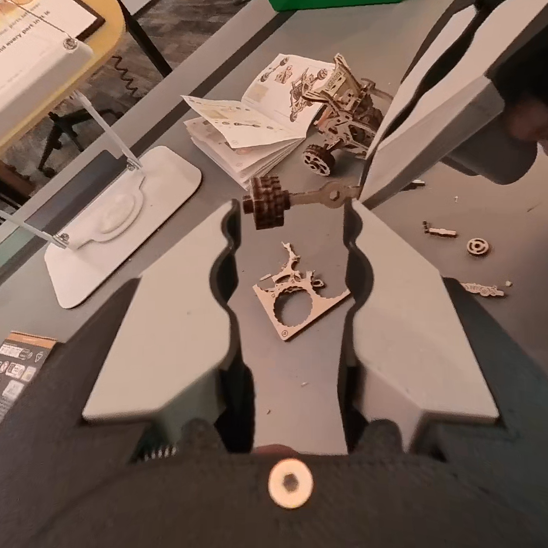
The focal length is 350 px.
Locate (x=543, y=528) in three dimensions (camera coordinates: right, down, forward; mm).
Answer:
(37, 34, 50)

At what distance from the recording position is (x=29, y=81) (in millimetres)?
308

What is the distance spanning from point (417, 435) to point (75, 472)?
2.23 inches

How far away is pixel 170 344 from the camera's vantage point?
78mm

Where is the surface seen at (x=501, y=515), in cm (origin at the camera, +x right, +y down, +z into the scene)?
(3.0, 3.1, 4.8)

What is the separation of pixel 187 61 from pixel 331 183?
0.663m

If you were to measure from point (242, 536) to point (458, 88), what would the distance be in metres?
0.136

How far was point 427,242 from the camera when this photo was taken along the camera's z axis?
0.254m

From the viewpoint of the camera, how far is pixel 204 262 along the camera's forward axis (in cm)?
9.9

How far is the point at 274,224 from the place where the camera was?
147 mm

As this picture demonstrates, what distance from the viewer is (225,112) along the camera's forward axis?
418 millimetres

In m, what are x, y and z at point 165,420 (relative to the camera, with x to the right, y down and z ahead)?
(-0.019, 0.025, 0.067)

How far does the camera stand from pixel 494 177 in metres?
0.140

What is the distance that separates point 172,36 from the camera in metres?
2.991

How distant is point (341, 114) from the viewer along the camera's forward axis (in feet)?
0.913
